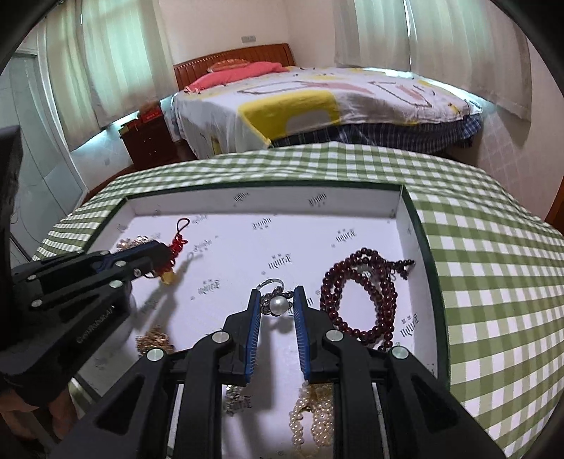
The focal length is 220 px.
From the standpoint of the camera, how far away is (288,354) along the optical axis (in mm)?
120

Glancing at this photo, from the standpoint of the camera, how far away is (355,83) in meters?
0.556

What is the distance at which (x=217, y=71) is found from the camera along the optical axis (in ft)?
4.948

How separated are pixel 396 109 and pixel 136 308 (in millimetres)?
724

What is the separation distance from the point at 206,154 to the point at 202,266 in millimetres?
752

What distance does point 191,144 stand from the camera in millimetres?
1199

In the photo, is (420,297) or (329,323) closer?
(329,323)

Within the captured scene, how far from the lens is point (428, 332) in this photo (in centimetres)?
9.4

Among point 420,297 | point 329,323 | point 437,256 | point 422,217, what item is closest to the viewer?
point 329,323

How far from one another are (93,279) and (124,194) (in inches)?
12.79

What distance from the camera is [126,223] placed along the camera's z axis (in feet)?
0.811

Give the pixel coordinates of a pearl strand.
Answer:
(314, 413)

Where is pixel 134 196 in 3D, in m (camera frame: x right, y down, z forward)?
(-0.191, -0.061, 0.242)

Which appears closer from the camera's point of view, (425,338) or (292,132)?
(425,338)

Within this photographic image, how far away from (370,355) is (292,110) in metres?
0.431

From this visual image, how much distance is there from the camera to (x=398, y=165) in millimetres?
289

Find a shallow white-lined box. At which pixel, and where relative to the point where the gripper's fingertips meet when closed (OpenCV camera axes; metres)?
[418,228], offset (0.100, -0.047, 0.001)

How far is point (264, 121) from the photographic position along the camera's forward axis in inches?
14.33

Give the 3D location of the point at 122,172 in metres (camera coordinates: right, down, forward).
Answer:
(-1.748, -0.794, 1.906)
